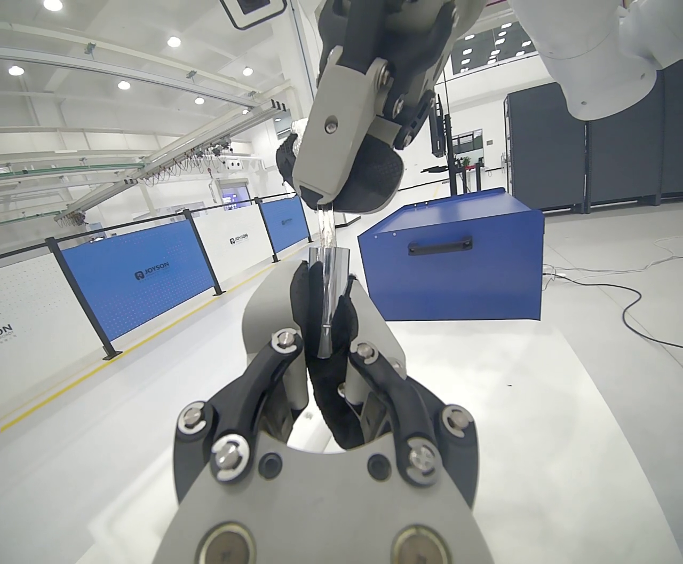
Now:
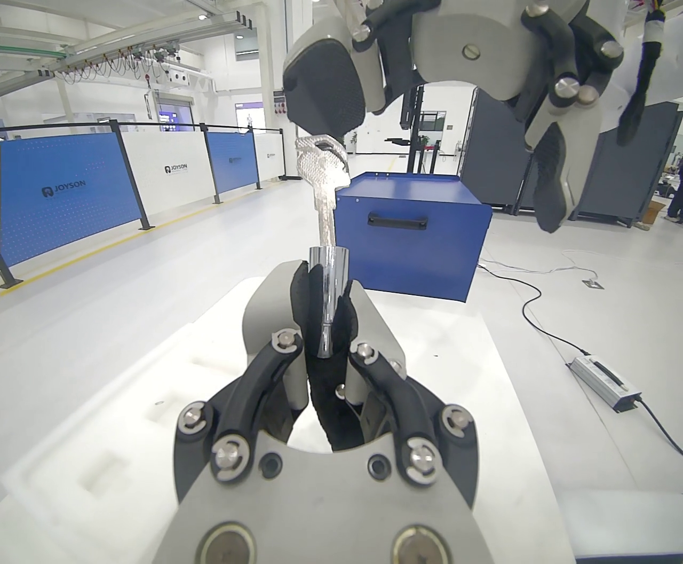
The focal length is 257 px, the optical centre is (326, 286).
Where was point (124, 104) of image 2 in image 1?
[194, 195]
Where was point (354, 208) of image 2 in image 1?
[391, 242]
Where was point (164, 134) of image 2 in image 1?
[227, 212]
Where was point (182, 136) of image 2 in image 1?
[242, 211]
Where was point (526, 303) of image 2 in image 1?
[626, 309]
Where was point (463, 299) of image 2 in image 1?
[536, 316]
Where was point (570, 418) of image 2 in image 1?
out of view
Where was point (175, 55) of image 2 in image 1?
[228, 148]
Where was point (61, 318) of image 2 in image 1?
[153, 380]
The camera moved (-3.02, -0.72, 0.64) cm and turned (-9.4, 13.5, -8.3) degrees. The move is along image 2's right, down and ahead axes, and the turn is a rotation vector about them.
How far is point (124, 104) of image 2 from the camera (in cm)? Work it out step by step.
In image 1: (194, 195)
Lens distortion: too large to triangulate
Depth by eye ≈ 483.0 cm
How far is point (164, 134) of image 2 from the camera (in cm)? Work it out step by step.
In image 1: (227, 212)
Lens distortion: too large to triangulate
Depth by eye ≈ 317.7 cm
